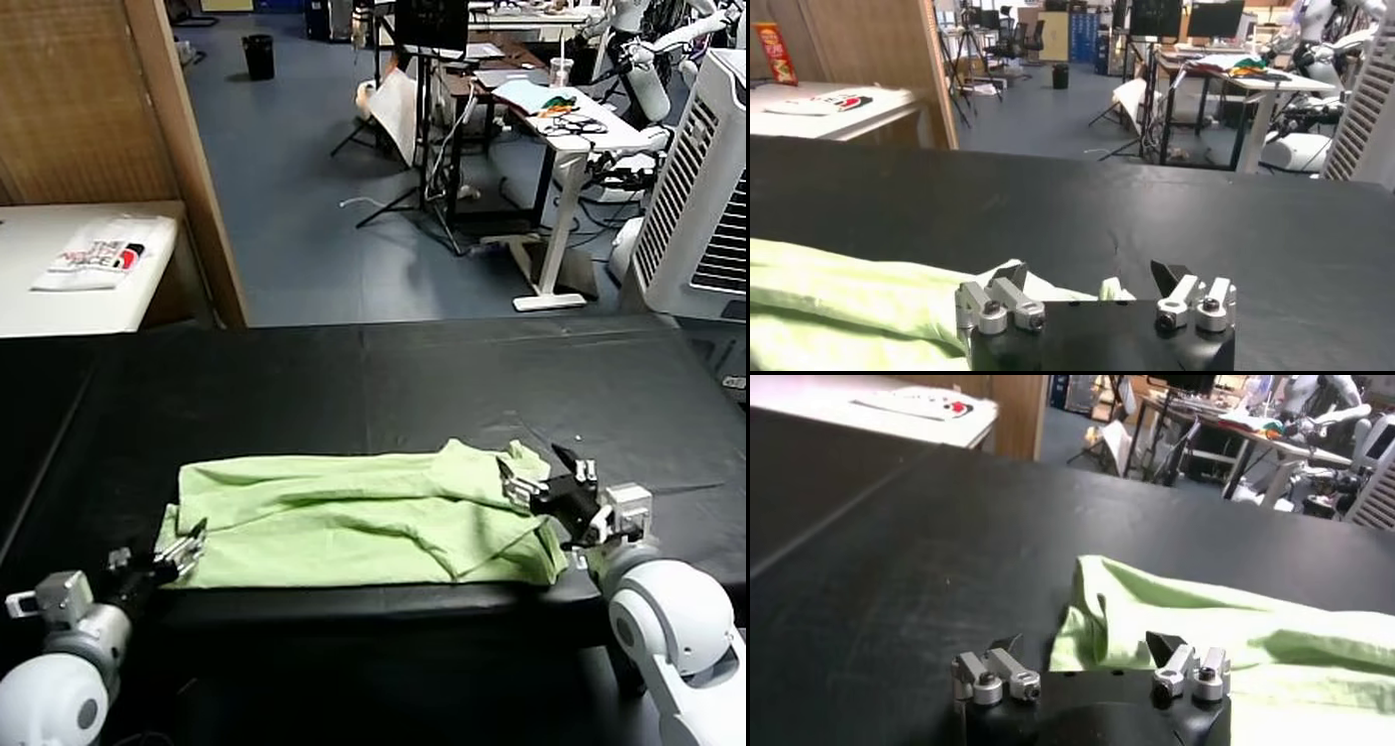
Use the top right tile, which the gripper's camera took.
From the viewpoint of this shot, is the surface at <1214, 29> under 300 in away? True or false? True.
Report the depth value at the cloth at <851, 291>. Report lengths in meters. 0.296 m.
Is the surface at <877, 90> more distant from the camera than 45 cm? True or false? True.
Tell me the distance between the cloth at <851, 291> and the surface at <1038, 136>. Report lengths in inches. 117.8 in.
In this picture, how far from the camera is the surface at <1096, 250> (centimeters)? 39.5 cm.
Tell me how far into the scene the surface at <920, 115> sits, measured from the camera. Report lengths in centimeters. 124.3 cm.
